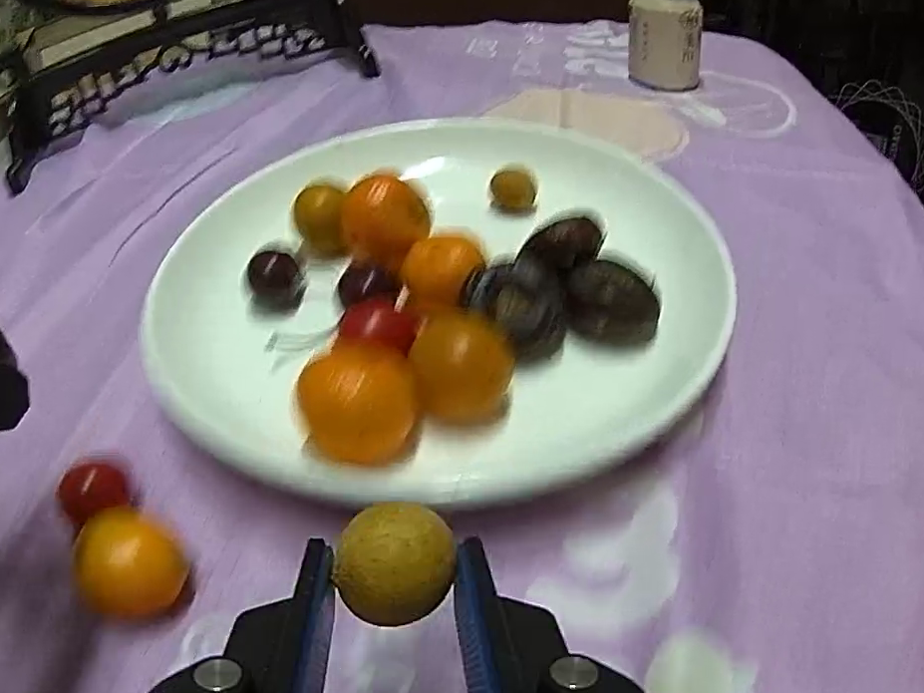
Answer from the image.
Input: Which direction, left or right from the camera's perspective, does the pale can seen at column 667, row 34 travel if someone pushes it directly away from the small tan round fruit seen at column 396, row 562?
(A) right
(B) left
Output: (A) right
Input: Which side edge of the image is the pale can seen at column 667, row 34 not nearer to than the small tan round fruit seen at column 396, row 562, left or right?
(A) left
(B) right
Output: (A) left
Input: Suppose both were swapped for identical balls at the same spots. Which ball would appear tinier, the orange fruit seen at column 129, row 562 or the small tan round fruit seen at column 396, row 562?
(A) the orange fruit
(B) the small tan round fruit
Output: (A) the orange fruit
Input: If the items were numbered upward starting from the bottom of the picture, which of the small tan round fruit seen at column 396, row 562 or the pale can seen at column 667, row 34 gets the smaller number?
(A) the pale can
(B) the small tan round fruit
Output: (B) the small tan round fruit
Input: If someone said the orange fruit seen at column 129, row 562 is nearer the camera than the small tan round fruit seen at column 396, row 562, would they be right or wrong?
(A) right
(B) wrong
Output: (B) wrong
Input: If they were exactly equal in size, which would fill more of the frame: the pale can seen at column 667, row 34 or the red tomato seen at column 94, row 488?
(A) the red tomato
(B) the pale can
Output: (A) the red tomato
